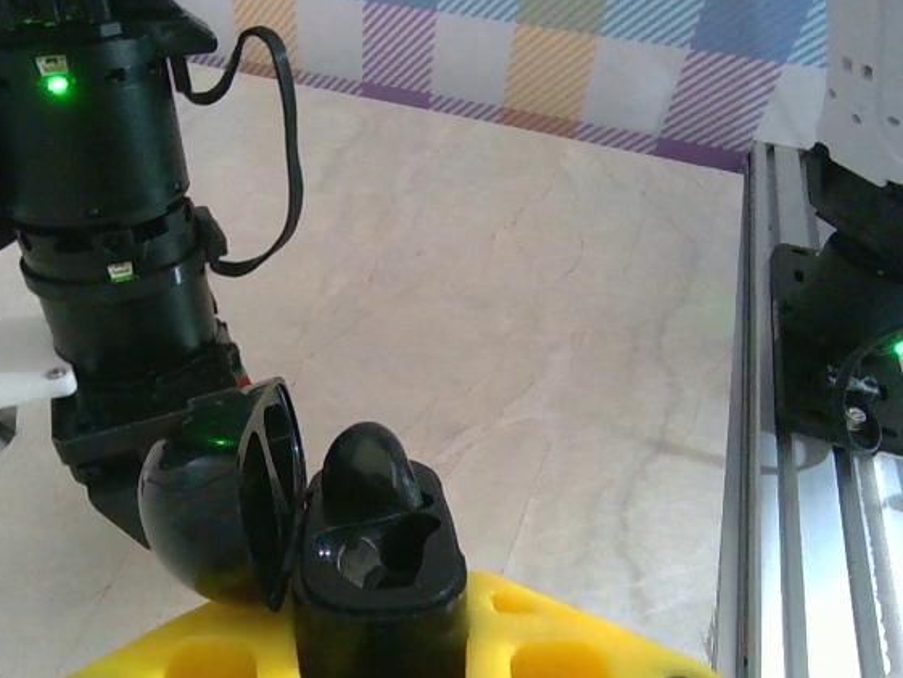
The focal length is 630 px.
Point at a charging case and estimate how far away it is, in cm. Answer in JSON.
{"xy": [375, 628], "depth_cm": 6.3}
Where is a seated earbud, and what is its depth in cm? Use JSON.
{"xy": [374, 467], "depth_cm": 8.8}
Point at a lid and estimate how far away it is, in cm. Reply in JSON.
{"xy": [219, 509], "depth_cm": 6.6}
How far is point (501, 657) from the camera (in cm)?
6.5
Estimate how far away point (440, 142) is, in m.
0.620
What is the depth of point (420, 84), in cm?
74.6
